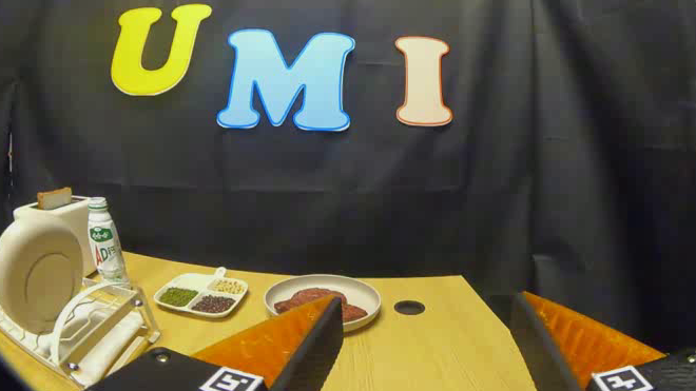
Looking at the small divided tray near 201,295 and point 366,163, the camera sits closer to the small divided tray near 201,295.
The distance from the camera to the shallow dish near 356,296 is 0.558 m.
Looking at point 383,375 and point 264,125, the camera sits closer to point 383,375.
